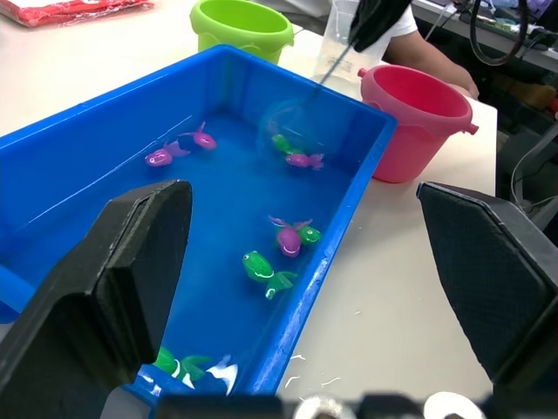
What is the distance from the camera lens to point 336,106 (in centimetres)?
32.2

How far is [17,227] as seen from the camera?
0.209m

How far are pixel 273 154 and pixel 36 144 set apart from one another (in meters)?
0.203

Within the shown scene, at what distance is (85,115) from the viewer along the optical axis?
0.217 meters

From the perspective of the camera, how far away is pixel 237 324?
21.2 centimetres

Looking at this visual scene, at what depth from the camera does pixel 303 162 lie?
33.7 centimetres

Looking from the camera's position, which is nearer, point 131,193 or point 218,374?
point 131,193

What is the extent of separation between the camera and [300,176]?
33.2 cm

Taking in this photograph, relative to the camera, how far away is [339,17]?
18.75 inches

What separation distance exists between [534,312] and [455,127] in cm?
30.2

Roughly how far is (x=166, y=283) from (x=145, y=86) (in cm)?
22.2

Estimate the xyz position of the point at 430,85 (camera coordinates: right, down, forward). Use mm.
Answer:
(174, -140, 385)

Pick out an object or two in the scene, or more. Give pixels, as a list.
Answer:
- clear cup (338,45)

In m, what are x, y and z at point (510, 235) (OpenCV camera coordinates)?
(0.043, 0.005, 0.063)

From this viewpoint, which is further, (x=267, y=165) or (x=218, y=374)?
(x=267, y=165)

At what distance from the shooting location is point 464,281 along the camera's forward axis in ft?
0.247

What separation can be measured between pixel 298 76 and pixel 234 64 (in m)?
0.068

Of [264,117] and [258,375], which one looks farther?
[264,117]
